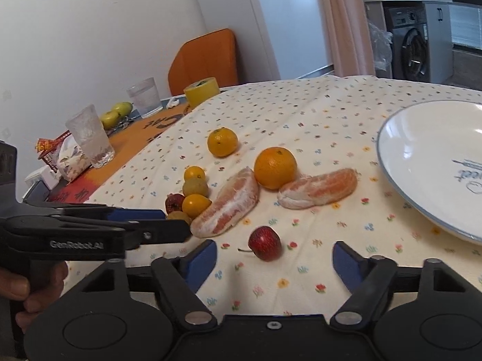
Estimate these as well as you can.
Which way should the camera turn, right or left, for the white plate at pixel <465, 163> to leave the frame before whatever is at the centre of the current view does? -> left
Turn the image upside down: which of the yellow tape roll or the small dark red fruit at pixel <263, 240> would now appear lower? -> the yellow tape roll
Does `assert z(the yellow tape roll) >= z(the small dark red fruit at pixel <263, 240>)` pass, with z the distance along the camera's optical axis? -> yes
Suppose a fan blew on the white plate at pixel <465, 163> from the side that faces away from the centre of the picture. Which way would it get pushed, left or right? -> left
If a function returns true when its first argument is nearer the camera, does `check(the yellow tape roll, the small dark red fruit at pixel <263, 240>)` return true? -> no
